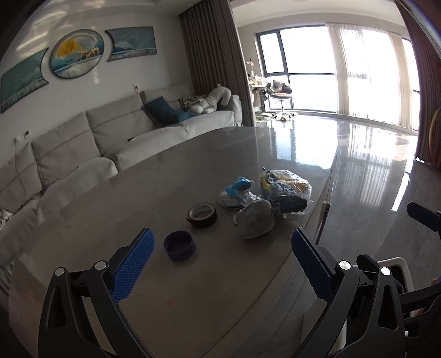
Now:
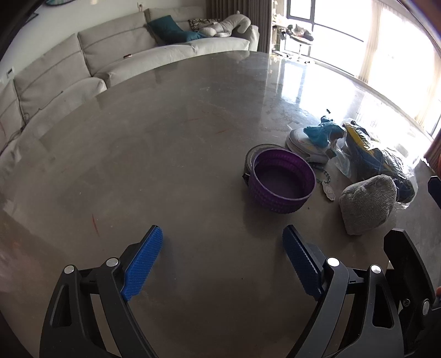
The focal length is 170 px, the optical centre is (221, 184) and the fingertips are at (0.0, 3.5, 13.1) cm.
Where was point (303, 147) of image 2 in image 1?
[223, 199]
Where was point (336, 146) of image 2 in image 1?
[248, 193]
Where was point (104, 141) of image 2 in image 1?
[117, 215]
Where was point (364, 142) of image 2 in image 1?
[266, 184]
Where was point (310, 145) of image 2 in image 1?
[228, 197]
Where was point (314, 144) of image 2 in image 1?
[230, 196]
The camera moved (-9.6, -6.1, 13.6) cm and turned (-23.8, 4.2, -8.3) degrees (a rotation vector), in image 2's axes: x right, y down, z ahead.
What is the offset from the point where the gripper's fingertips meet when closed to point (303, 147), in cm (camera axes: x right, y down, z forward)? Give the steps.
In image 1: (223, 199)
Lens distortion: too large to triangulate
Depth ≈ 15.6 cm
Right of the camera ≈ 8.4 cm
Down from the camera ≈ -3.8 cm
Offset = (right, down, depth) - fingertips = (8.4, -3.8, 15.6) - (0.0, 3.5, 13.1) = (8.4, -7.3, 2.5) cm
If I closed now, would that point be between the fingertips? no
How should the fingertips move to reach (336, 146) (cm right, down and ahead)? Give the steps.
In image 1: (248, 193)
Lens distortion: too large to triangulate
Depth ≈ 15.6 cm
Right of the camera ≈ 13.0 cm
Down from the camera ≈ -4.4 cm
Offset = (right, down, depth) - fingertips = (13.0, -4.4, 15.6) - (0.0, 3.5, 13.1) = (13.0, -7.9, 2.5) cm
If I closed now, would that point be between the fingertips? no
